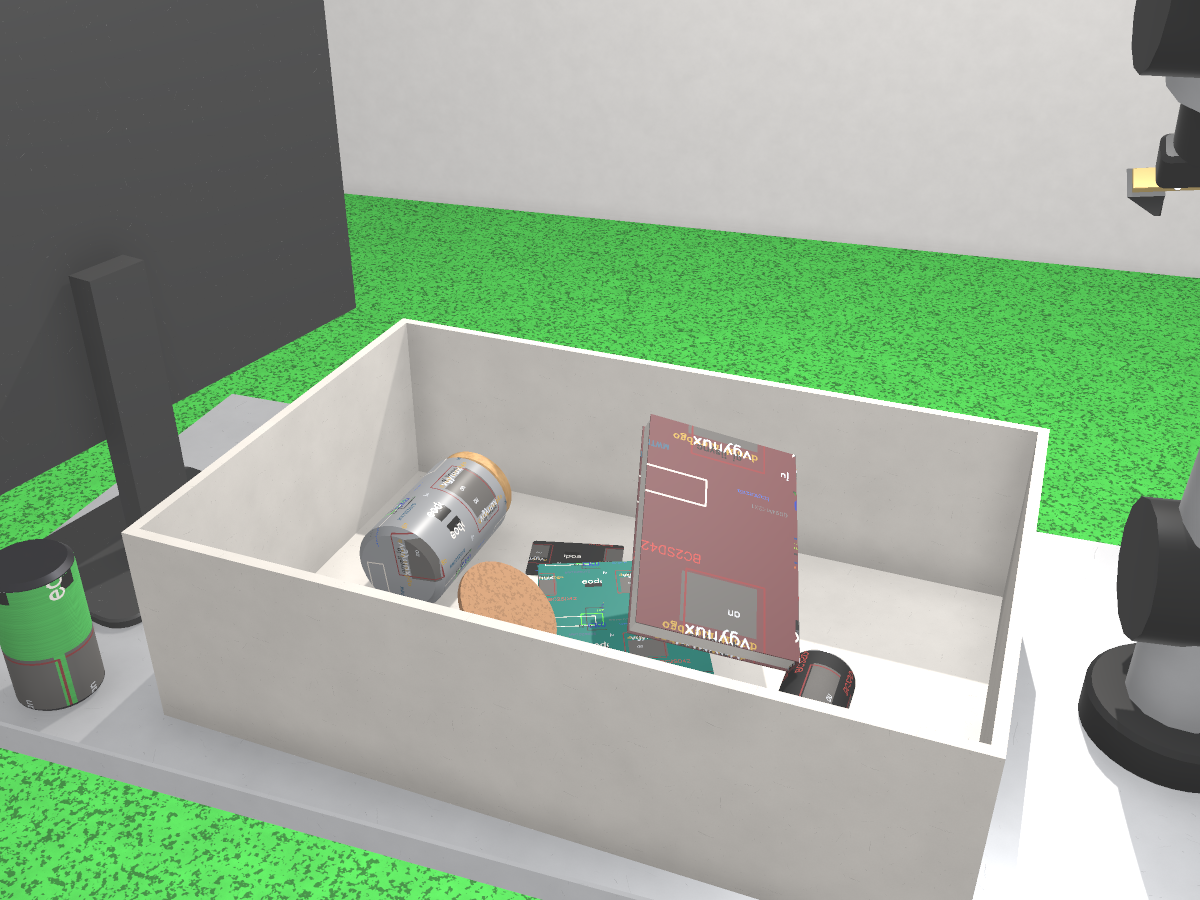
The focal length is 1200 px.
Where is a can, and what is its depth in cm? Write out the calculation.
Pixel: (47, 626)
Opposite edges: (22, 541), (65, 707)
Span in pixels = sqrt((65 - 22)^2 + (707 - 541)^2) = 171 px
Actual span ≈ 13.3 cm
Distance from the camera = focal length * actual span / span in pixels = 1200 * 13.3 / 171 = 93.3 cm
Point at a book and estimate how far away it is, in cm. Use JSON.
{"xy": [716, 546], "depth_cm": 92.5}
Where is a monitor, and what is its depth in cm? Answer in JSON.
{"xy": [154, 233], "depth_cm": 103.2}
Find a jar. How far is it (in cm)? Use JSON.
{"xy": [436, 527], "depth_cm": 101.6}
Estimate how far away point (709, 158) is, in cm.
423.7
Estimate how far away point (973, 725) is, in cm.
91.8
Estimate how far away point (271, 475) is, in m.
0.990
